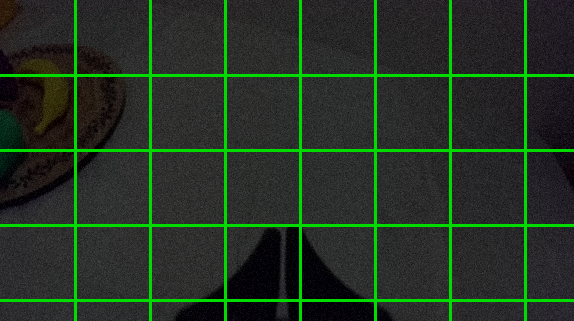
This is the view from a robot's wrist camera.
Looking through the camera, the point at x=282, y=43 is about 0.571 m away.
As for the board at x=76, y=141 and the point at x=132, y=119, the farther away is the point at x=132, y=119.
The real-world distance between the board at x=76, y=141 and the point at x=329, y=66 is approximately 0.411 m.
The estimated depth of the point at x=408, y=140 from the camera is 0.464 m.
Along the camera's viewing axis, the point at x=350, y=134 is 0.437 m out.
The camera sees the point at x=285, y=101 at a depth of 0.454 m.
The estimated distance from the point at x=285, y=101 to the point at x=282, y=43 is 0.175 m.
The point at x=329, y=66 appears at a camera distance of 0.553 m.
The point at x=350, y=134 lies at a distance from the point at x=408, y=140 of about 0.095 m.
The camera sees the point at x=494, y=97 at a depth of 0.625 m.
